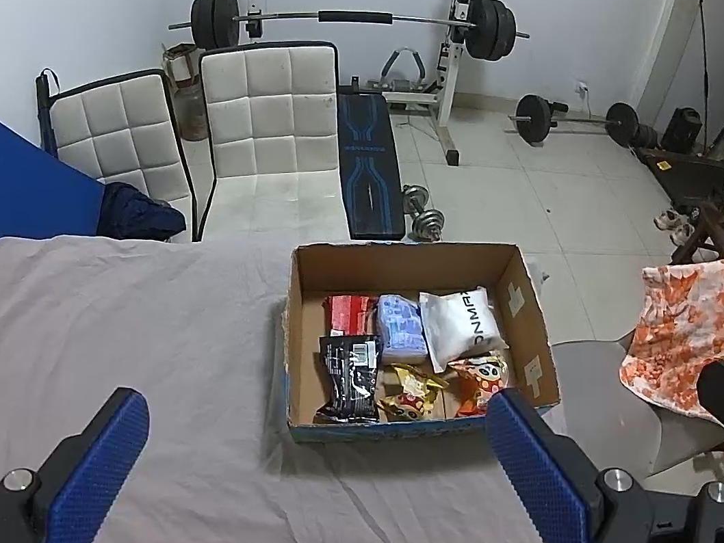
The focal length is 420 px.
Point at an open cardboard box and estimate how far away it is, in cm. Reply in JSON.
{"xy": [529, 323], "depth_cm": 52.7}
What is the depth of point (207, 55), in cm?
102.2
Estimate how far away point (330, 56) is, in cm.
104.5
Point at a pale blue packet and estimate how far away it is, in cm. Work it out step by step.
Pixel: (399, 327)
Edges: (376, 333), (423, 325)
Size in the image = √((423 - 376)² + (333 - 325)²) = 48 px
Real size ≈ 6.8 cm
Distance from the camera = focal length × real size / size in the image = 420 × 6.8 / 48 = 59.5 cm
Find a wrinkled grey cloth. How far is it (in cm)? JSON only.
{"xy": [105, 351], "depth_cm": 59.1}
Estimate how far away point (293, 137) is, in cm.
122.3
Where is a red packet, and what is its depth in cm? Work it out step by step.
Pixel: (350, 314)
Edges: (328, 315), (372, 315)
Size in the image = 372 - 328 = 44 px
Real size ≈ 6.4 cm
Distance from the camera = focal length × real size / size in the image = 420 × 6.4 / 44 = 61.1 cm
